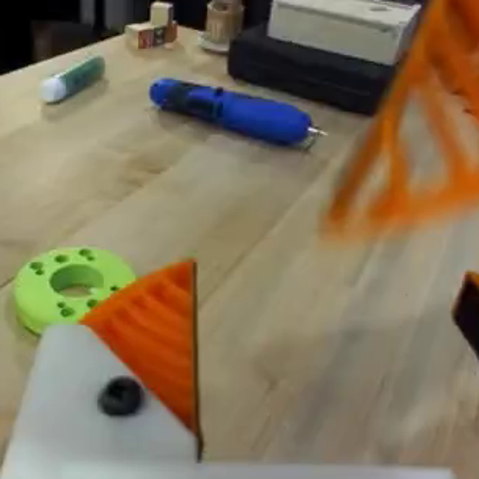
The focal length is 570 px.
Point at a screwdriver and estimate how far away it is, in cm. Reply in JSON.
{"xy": [266, 120], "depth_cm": 65.8}
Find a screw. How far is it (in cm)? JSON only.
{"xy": [123, 394], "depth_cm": 12.5}
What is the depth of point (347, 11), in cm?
79.1
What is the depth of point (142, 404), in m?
0.124
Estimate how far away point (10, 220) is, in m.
0.501
